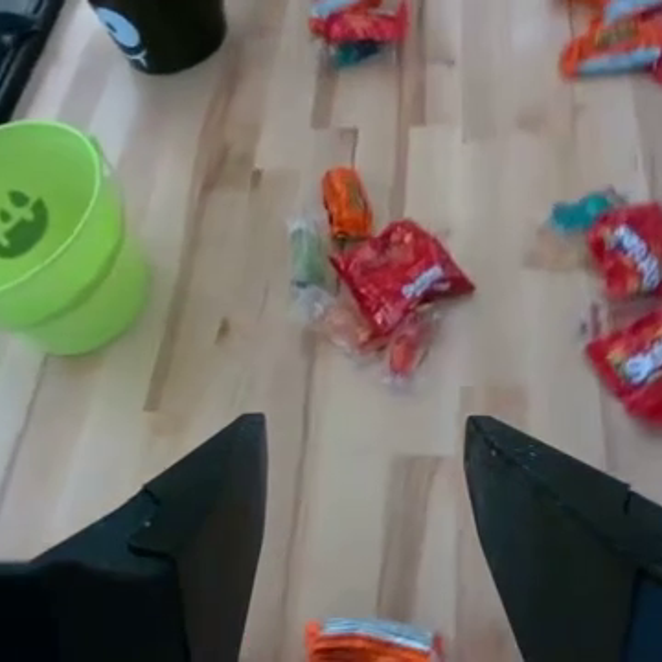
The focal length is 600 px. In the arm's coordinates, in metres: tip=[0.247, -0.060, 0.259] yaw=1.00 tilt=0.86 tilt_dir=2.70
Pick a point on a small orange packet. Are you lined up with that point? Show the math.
Small orange packet: at (352, 219)
Where the gripper would land if it went straight down: (400, 592)
Gap right in the image: about -0.019 m
Gap up in the image: about 0.257 m
Image right, in the arm's axes = (cos(yaw), sin(yaw)) = (cos(1.00), sin(1.00)) = (0.540, 0.841)
Image up, in the arm's axes = (-sin(yaw), cos(yaw)) = (-0.841, 0.540)
Move = gap right * image right + gap up * image up = -0.019 * (0.540, 0.841) + 0.257 * (-0.841, 0.540) = (-0.226, 0.123) m
Target = tip + move = (0.247, -0.060) + (-0.226, 0.123) = (0.021, 0.063) m
Length of the move = sqrt((-0.226)^2 + 0.123^2) = 0.257 m
Lined up (within 0.02 m)? 0.257 >= 0.02, so no
